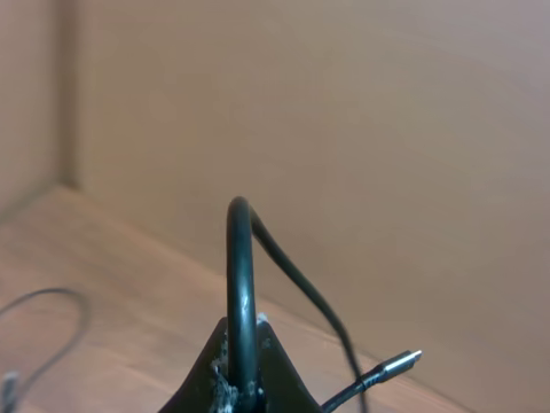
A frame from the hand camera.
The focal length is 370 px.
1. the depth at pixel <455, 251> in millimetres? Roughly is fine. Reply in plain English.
588 millimetres.
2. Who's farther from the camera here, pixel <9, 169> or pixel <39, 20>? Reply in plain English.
Farther: pixel <9, 169>
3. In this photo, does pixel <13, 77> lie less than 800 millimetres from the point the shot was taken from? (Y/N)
Y
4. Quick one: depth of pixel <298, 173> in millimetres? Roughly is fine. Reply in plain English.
Estimated at 605 millimetres.
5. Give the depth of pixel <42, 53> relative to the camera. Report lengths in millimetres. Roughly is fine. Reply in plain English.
627 millimetres or so.
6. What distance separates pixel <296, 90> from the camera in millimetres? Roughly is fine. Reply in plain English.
I'd estimate 532 millimetres.
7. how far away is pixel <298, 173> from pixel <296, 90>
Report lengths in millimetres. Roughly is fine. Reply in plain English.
135 millimetres
